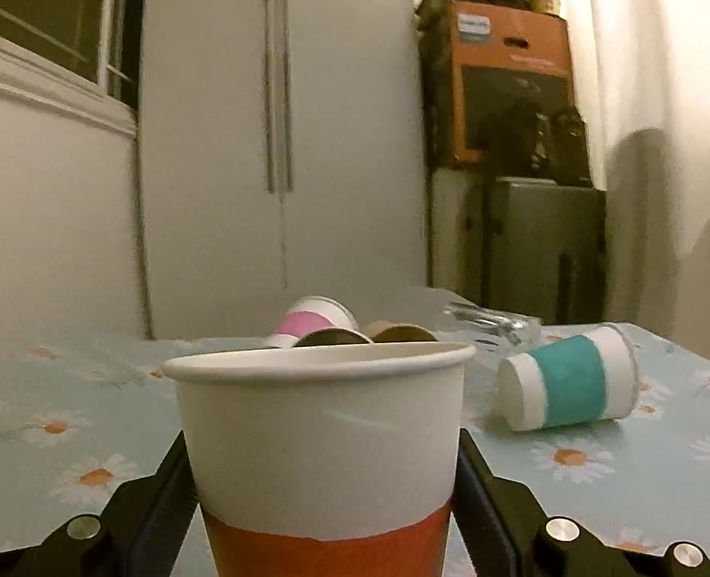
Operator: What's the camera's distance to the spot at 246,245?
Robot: 153.5 cm
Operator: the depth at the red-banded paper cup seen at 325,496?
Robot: 7.4 cm
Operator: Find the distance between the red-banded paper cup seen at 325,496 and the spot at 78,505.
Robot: 21.7 cm
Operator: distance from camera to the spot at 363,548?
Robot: 7.5 cm
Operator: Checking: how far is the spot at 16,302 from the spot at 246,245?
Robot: 85.1 cm
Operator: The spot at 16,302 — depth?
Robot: 77.3 cm
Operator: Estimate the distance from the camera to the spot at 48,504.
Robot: 20.0 cm
